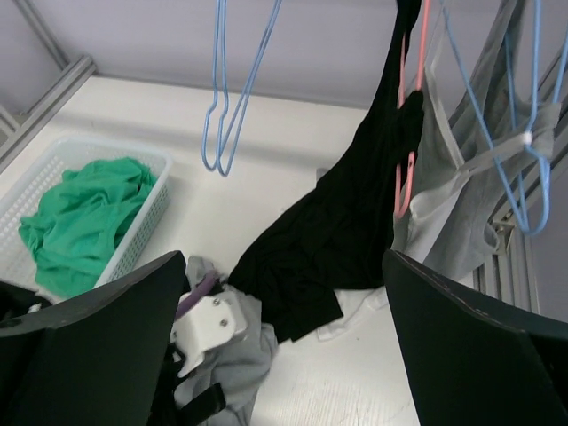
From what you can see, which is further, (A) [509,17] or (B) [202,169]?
(B) [202,169]

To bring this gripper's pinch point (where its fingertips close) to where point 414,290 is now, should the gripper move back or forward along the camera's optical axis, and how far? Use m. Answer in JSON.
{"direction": "back", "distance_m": 0.034}

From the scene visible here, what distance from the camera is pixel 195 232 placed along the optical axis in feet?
2.146

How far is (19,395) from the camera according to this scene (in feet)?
0.201

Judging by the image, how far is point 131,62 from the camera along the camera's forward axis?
36.25 inches

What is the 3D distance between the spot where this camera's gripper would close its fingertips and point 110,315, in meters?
0.075

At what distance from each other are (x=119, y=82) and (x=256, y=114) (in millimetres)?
416

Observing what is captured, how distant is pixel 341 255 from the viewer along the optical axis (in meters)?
0.558

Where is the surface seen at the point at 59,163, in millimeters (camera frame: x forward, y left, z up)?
(670, 442, 105)

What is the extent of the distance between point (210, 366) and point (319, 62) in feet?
2.152

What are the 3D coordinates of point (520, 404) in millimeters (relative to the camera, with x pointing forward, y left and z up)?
(65, -45, -35)

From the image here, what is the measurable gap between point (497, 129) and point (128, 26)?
0.842 meters

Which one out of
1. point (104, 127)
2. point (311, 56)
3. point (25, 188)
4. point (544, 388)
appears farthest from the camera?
point (104, 127)

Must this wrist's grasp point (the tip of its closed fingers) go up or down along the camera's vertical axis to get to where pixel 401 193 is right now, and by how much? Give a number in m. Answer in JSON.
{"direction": "up", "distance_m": 0.040}

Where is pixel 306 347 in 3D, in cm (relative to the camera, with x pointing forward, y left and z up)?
(53.0, -3.3, -19.9)

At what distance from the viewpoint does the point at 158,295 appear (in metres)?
0.121

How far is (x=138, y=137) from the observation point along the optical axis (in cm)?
80.8

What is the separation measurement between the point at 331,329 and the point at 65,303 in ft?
1.606

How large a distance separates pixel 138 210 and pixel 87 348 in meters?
0.536

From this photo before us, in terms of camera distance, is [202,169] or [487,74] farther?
[202,169]

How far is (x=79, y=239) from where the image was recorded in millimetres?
527

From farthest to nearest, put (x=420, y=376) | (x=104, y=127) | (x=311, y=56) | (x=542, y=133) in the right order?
1. (x=104, y=127)
2. (x=311, y=56)
3. (x=542, y=133)
4. (x=420, y=376)

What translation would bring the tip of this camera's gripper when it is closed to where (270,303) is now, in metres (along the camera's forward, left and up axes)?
(0.402, 0.022, -0.119)

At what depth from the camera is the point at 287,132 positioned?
2.578 ft

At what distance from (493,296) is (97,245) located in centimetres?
60.4

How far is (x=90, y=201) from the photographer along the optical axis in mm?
574

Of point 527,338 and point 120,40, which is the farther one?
point 120,40
